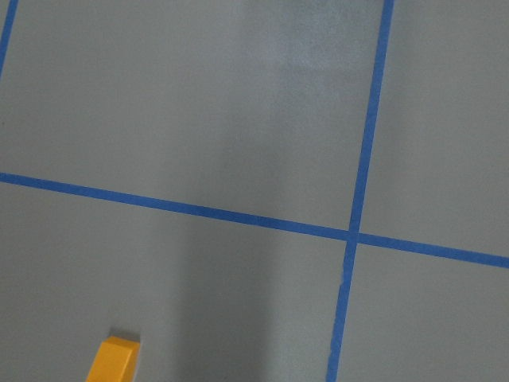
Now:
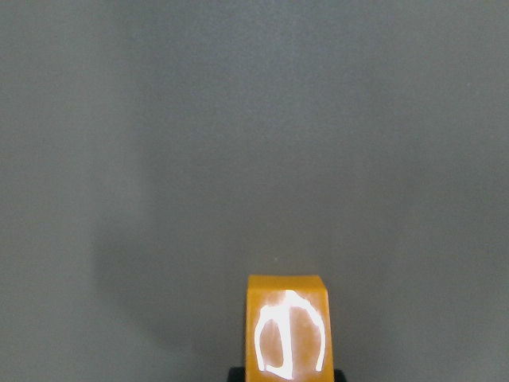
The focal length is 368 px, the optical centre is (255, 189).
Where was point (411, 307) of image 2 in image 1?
[173, 363]
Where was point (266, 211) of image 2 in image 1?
[116, 308]
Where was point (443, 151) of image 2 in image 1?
[195, 294]
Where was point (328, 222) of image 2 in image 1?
[142, 318]
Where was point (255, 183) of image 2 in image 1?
[114, 295]
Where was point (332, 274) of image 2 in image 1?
[140, 341]
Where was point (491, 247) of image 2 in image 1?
[211, 341]
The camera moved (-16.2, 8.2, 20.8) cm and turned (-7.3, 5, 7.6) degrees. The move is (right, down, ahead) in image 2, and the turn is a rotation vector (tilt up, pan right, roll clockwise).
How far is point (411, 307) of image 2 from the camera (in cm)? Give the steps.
In image 1: (173, 363)
Lens distortion: small
With the camera's turn undone = (173, 363) rotated by (7.3, -5, -7.6) degrees = (164, 322)
Shift in x = 164 - 411 = -247 px
Pixels from centre = 164 - 255 = -91 px
Depth = (focal length * move right - pixels from centre * move ahead) / shift = (368 * (-16.2) - (-91) * 20.8) / (-247) = (-5961.6 - (-1892.8)) / (-247) = -4068.8 / (-247) = 16.5 cm
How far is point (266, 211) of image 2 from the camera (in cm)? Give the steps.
In image 1: (116, 308)
Lens distortion: small
With the camera's turn undone = (116, 308) rotated by (7.3, -5, -7.6) degrees = (98, 281)
Shift in x = 98 - 266 = -168 px
Pixels from centre = 98 - 255 = -157 px
Depth = (focal length * move right - pixels from centre * move ahead) / shift = (368 * (-16.2) - (-157) * 20.8) / (-168) = (-5961.6 - (-3265.6)) / (-168) = -2696 / (-168) = 16.0 cm
